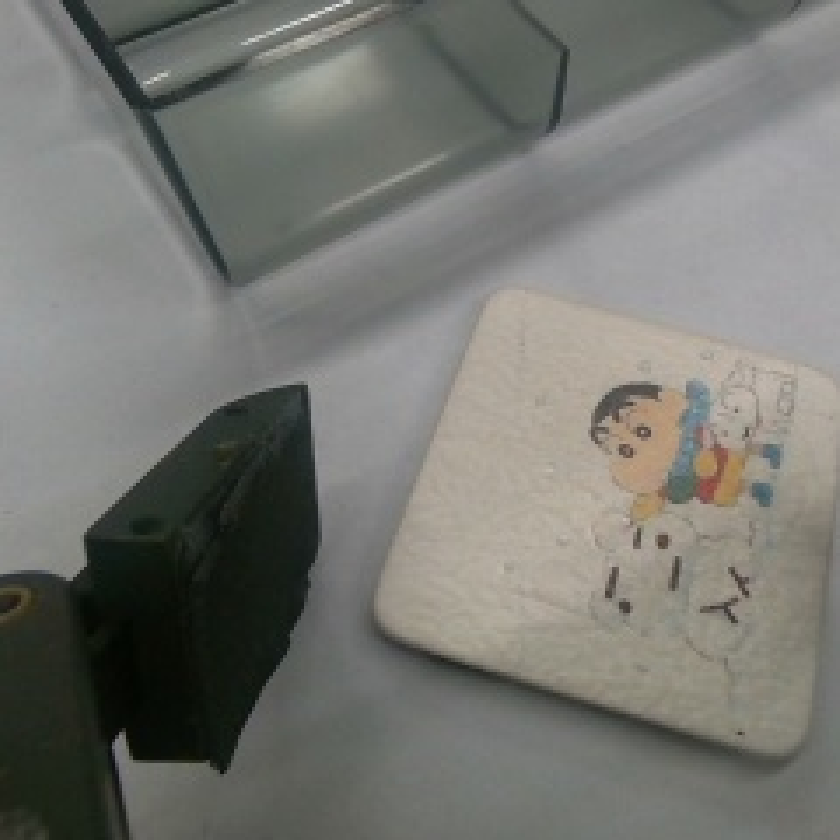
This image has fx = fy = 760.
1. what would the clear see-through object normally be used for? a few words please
holding or storing things
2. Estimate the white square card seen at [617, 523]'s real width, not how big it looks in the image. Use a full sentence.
The real-world width of the white square card seen at [617, 523] is close to 0.058m.
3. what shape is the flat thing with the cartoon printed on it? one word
square
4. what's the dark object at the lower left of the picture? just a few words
a robot gripper finger
